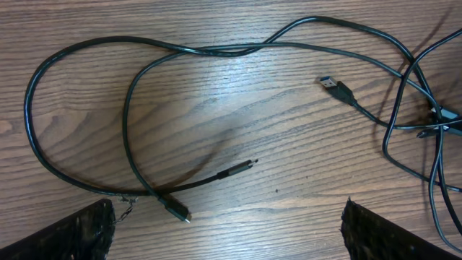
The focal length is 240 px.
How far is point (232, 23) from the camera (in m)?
0.221
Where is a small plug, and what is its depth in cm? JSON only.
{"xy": [337, 89], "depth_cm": 23.9}
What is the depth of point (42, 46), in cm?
20.4
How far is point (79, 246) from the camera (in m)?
0.074
